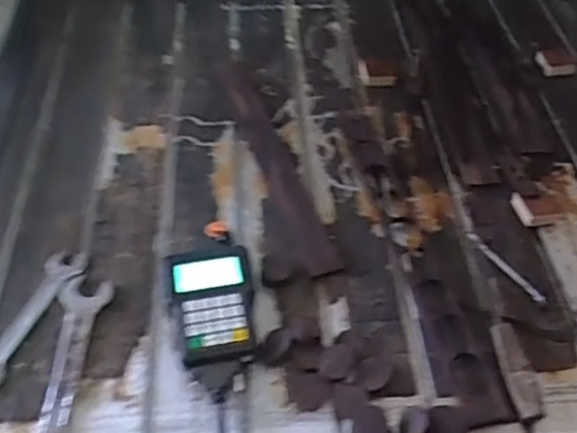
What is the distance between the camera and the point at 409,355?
0.737 meters

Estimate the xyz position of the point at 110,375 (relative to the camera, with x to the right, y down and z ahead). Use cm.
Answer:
(-19.7, 17.6, 71.7)

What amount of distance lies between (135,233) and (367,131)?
37.9 cm

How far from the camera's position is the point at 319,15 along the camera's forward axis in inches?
47.50

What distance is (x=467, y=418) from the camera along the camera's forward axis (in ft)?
2.205

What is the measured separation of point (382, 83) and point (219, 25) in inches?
12.07

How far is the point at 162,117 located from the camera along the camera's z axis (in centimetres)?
100.9

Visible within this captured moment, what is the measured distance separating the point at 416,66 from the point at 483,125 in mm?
143

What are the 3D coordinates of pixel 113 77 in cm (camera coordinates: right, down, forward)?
(-28.0, -22.3, 102.8)

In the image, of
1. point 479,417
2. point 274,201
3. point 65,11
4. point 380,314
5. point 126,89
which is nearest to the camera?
point 479,417

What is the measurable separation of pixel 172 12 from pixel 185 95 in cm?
24.0

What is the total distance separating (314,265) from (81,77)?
506 mm

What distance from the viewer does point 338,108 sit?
102.1 cm

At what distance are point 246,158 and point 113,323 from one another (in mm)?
316

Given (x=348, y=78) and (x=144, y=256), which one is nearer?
(x=144, y=256)

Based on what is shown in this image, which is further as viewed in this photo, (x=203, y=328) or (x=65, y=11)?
(x=65, y=11)

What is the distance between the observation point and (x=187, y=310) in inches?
28.94

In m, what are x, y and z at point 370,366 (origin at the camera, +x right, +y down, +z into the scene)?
(0.092, 0.168, 0.719)

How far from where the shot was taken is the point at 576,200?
90.3 centimetres

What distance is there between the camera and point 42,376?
0.710 metres

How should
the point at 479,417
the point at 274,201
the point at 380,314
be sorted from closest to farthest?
the point at 479,417, the point at 380,314, the point at 274,201

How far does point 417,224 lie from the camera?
862 millimetres

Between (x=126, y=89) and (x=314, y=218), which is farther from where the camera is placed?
(x=126, y=89)
